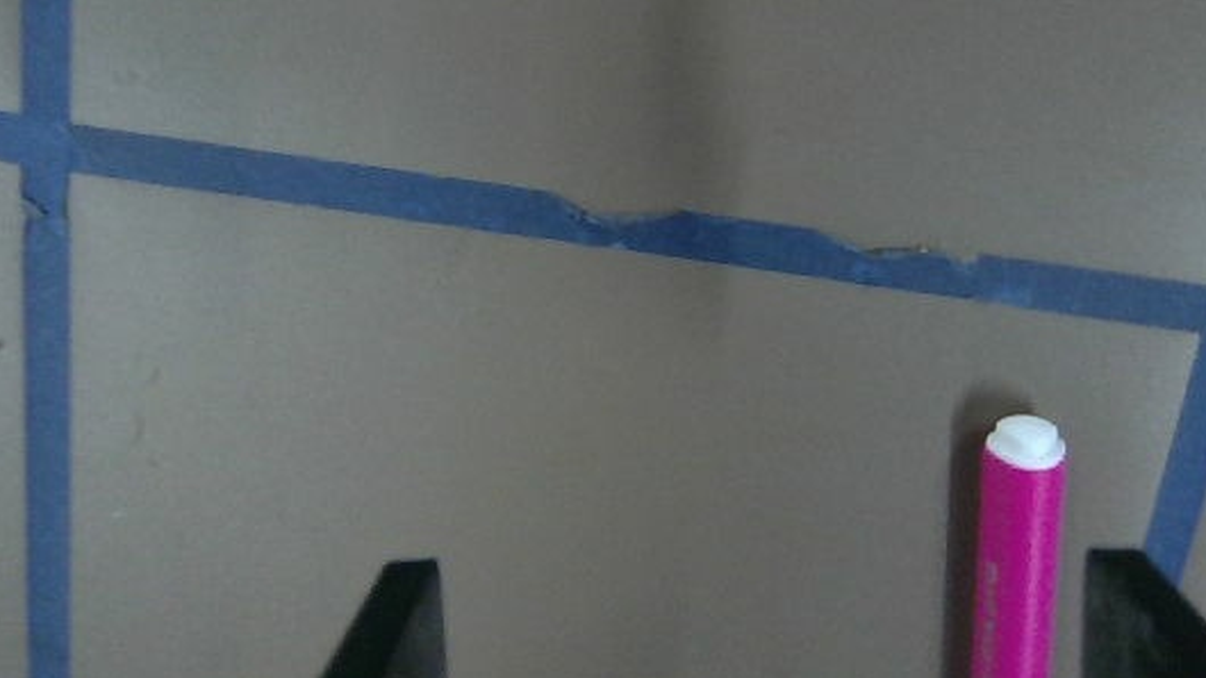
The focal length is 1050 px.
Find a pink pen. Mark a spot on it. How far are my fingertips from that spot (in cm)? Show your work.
Where the fingertips would meet: pixel (758, 586), depth ≈ 16.0 cm
Pink pen: pixel (1020, 526), depth ≈ 20.7 cm
Ahead = object depth − fingertip depth = 20.7 − 16.0 = 4.7 cm
Right of the fingertips ≈ 5.5 cm
Down from the fingertips ≈ 0.6 cm
Total distance = √(ahead² + right² + down²) = √(4.7² + 5.5² + 0.6²) = 7.3 cm
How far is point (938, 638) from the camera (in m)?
0.23
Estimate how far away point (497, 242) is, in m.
0.21
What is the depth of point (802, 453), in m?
0.22
